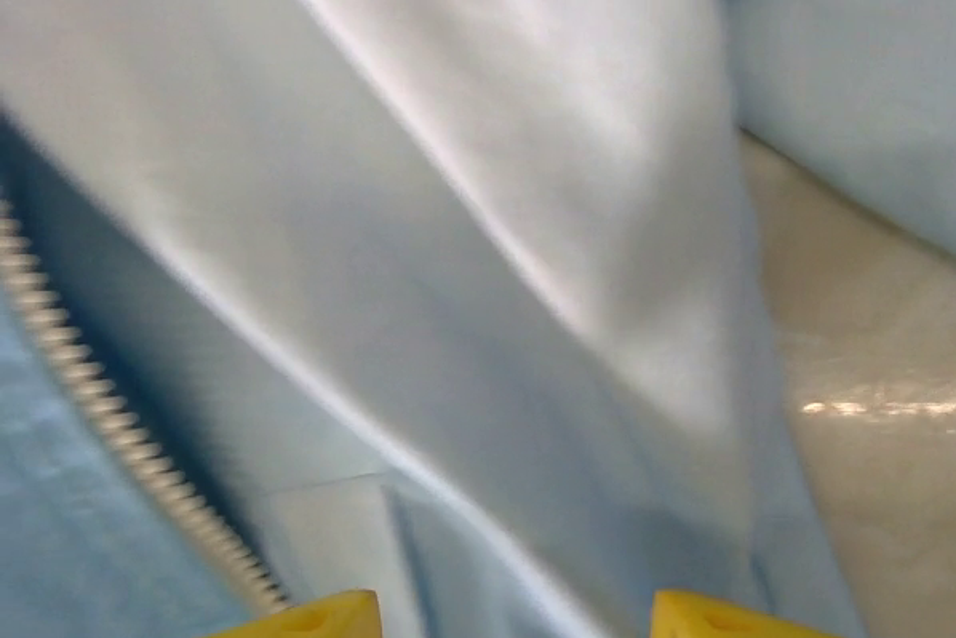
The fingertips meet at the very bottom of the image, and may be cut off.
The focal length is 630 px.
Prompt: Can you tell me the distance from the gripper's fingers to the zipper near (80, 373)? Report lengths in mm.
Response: 93 millimeters

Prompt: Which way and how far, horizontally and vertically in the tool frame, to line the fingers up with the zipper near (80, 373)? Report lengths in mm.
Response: 82 millimeters to the left, 23 millimeters up

